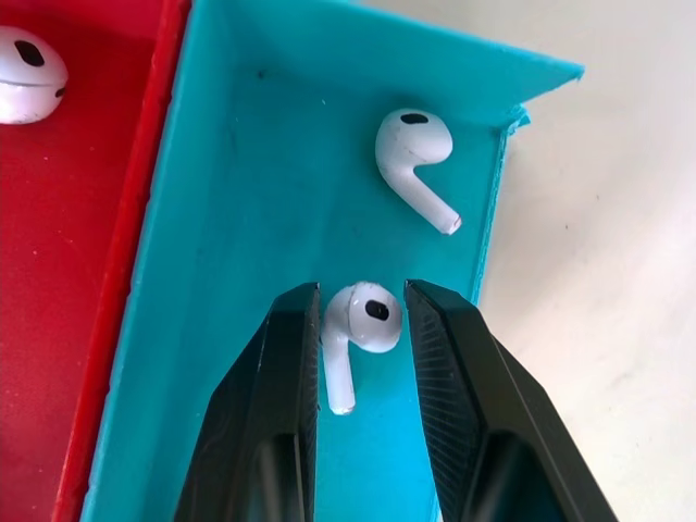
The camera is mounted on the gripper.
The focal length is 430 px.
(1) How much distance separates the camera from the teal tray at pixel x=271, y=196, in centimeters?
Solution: About 12.5 centimeters from the camera.
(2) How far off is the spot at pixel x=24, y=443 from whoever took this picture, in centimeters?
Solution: The camera is 12.5 centimeters from the spot at pixel x=24, y=443.
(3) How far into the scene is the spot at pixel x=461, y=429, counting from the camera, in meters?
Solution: It's roughly 0.064 meters from the lens.
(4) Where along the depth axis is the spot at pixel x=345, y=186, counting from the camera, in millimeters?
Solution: Estimated at 127 millimeters.
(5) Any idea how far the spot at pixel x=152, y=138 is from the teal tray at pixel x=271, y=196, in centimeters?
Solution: I get 4.1 centimeters.
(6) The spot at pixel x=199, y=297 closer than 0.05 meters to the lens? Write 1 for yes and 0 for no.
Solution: 0
